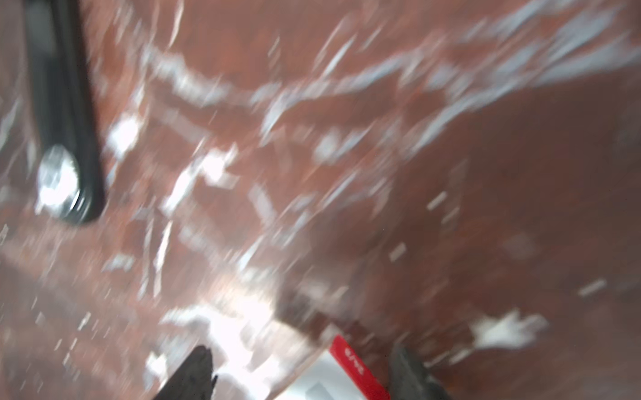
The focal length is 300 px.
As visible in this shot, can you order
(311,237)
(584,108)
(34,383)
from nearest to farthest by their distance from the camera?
1. (584,108)
2. (311,237)
3. (34,383)

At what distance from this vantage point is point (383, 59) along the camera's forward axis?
92 mm

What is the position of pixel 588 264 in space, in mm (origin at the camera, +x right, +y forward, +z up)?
(66, 82, -15)

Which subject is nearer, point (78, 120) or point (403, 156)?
point (403, 156)

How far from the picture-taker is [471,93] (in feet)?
0.28

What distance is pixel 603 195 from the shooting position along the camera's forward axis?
80 millimetres

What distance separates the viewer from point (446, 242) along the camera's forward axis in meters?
0.09

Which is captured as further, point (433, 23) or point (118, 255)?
point (118, 255)

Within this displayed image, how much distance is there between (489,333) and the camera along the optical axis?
0.09m

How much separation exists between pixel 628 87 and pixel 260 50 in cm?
10.0

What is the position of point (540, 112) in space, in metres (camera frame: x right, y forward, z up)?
(0.056, 0.082, 0.021)

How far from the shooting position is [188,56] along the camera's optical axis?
0.378 feet

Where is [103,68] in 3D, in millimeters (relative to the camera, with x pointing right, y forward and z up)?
(-100, 131, 57)

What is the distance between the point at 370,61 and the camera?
0.306 feet

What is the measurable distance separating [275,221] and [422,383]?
0.206 ft

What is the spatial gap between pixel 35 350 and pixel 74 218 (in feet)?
0.33

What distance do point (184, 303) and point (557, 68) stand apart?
147 millimetres

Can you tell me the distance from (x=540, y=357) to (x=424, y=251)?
37 mm

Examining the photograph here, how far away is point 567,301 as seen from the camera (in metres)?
0.08

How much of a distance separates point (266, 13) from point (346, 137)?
5.0 cm

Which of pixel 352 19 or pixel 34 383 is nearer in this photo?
pixel 352 19

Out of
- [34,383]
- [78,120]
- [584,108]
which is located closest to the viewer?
[584,108]

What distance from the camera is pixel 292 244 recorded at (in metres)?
0.11
